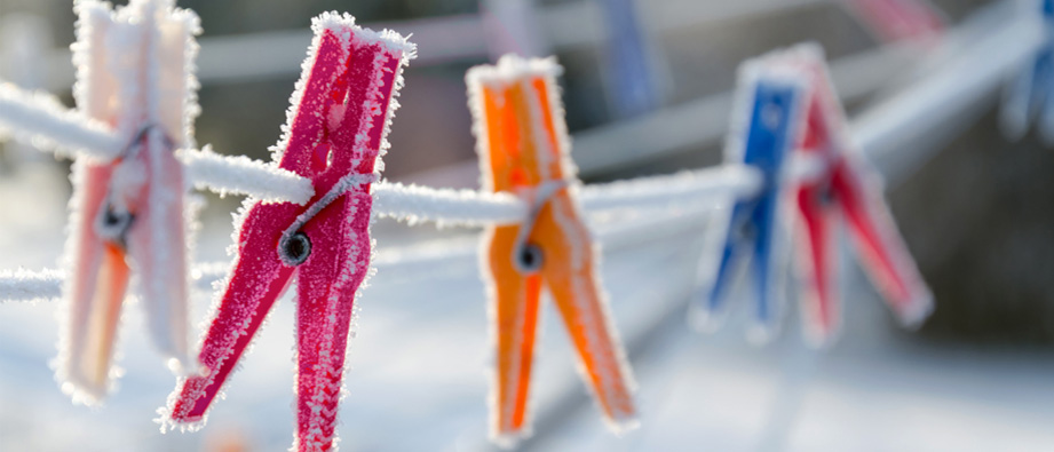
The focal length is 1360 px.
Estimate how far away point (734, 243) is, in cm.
33.4
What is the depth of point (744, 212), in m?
0.335
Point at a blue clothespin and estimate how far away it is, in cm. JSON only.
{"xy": [761, 208], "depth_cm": 33.5}
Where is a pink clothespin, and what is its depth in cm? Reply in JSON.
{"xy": [846, 203], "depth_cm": 37.2}
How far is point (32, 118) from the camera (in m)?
0.189
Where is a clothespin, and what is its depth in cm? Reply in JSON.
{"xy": [538, 244], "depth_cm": 26.3}
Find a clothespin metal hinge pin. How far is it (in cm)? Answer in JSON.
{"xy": [524, 247], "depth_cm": 26.2}
